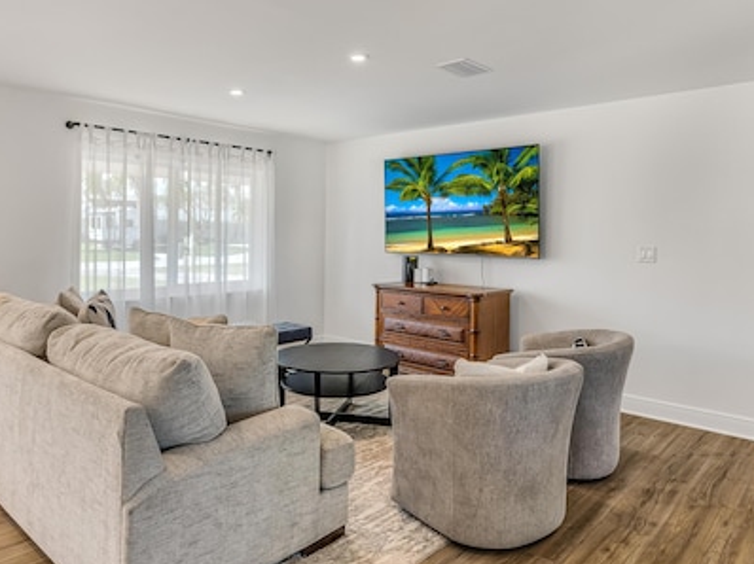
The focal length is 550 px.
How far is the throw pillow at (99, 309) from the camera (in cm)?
320.9
